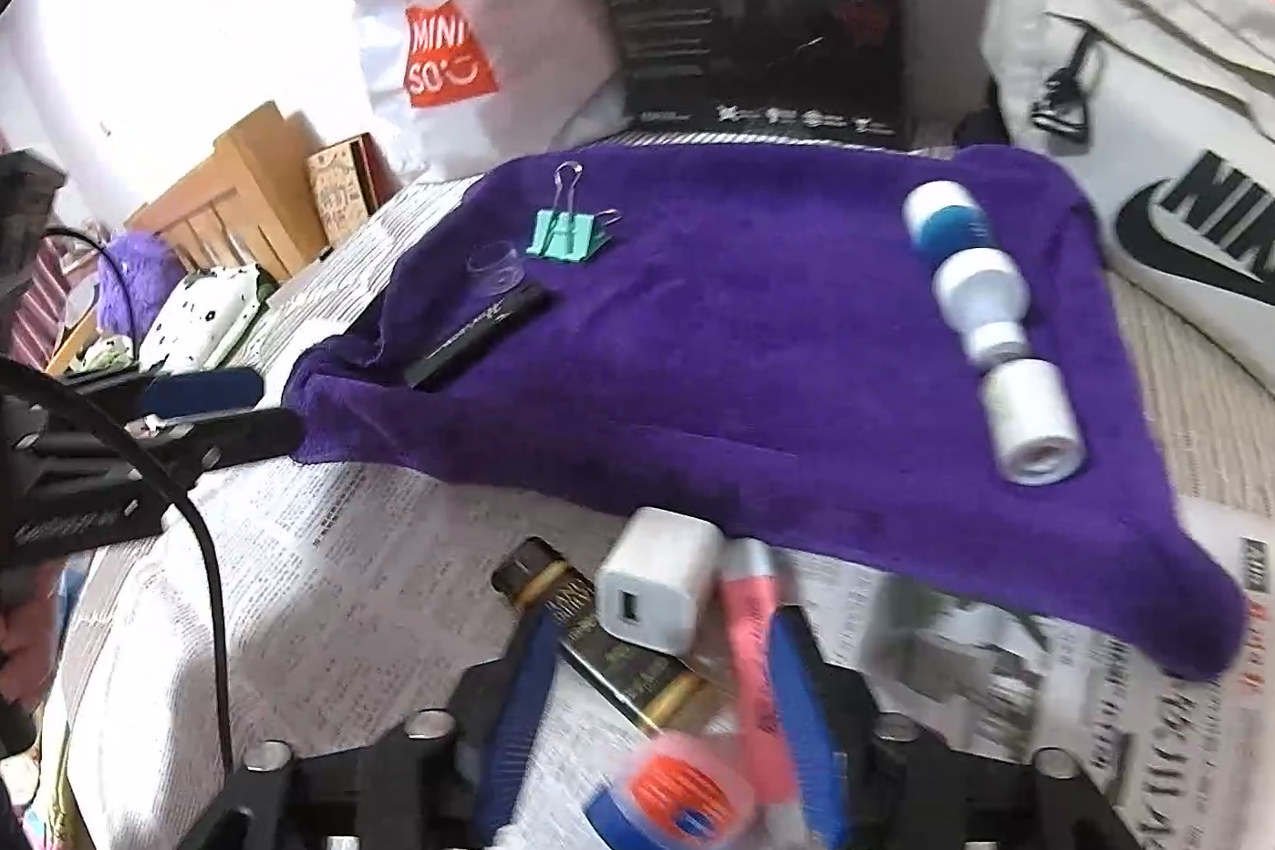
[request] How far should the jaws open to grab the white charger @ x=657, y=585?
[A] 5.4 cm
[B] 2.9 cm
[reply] B
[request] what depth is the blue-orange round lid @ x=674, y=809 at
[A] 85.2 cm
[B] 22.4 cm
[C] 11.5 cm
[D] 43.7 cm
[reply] C
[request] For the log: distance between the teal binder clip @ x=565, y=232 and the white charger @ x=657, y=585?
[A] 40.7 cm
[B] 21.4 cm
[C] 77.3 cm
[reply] B
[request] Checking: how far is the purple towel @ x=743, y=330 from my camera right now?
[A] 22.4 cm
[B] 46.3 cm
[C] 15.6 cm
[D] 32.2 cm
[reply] A
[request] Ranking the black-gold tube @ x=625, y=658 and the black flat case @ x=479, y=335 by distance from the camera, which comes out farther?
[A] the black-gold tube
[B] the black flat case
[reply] B
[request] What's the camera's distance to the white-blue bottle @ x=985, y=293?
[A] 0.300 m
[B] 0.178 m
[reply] B
